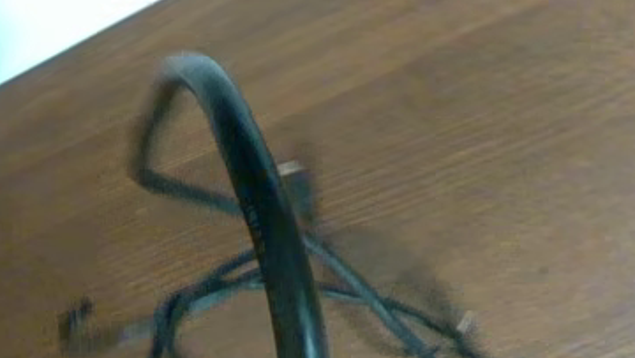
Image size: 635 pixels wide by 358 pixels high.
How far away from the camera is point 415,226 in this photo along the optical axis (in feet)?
1.422

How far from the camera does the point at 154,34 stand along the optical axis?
1.673 ft

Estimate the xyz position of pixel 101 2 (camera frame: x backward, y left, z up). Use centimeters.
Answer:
(-48.8, 18.1, 14.7)

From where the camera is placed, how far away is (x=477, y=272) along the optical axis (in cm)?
41.8

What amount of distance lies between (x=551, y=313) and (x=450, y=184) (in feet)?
0.384

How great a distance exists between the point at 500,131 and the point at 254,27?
21.8 cm

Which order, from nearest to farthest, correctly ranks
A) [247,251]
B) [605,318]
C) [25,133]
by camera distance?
[605,318] < [247,251] < [25,133]

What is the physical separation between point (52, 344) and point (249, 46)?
0.310 meters

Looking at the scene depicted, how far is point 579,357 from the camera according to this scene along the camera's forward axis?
39.3 centimetres

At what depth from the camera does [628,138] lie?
407 mm

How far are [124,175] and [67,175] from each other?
2.24 inches

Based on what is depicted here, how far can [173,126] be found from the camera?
49.4 cm

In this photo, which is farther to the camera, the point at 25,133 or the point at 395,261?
the point at 25,133

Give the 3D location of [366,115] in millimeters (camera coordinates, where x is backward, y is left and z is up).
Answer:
(-455, -38, 50)

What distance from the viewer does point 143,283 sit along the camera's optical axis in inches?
18.94

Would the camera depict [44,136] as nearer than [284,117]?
No

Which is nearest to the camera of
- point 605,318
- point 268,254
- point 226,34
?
point 268,254

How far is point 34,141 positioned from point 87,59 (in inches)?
3.54

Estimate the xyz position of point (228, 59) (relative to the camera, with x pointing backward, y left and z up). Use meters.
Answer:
(-0.490, 0.075, 0.101)

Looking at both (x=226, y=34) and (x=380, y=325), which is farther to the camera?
(x=226, y=34)

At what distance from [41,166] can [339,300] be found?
298 mm

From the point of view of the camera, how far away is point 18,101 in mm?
535

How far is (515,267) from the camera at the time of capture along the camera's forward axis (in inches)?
16.21
